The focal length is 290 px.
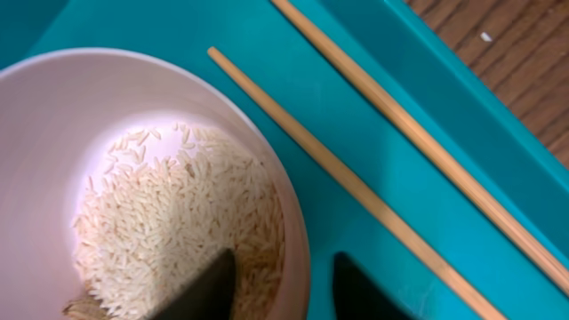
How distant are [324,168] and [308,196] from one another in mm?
14

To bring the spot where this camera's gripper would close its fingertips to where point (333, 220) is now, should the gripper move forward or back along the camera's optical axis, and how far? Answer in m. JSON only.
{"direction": "forward", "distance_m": 0.026}

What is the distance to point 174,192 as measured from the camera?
0.108 m

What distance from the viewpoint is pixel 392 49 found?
0.110 metres

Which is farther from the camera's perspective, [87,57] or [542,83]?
[542,83]

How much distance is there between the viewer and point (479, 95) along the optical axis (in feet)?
0.333

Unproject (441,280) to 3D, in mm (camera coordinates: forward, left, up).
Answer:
(118, -64, -49)

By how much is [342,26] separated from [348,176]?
0.061 m

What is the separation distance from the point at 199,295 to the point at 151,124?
6.9cm

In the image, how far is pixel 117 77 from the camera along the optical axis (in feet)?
0.306

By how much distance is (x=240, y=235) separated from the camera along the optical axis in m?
0.104

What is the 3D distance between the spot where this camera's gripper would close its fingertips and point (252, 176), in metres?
0.032

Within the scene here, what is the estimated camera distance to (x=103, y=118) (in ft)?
0.337

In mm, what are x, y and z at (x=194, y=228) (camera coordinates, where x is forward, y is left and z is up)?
(107, 34, -25)

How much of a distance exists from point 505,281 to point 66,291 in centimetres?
16.9

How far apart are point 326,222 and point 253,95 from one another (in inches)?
2.41

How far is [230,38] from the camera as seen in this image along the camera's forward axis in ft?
0.400

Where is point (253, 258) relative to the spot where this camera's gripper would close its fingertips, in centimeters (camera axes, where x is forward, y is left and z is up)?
(0.7, 1.0, -0.1)

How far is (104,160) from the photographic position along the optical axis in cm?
11.0

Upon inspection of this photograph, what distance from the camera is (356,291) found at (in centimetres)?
6.6

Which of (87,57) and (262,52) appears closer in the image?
(87,57)

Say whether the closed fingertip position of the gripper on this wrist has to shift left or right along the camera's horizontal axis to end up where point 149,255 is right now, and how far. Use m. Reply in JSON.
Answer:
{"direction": "left", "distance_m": 0.050}

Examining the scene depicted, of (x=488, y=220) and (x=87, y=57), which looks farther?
(x=488, y=220)

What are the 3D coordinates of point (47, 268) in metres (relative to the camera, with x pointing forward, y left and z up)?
(0.102, 0.085, -0.038)

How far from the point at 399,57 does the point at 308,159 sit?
0.173 ft
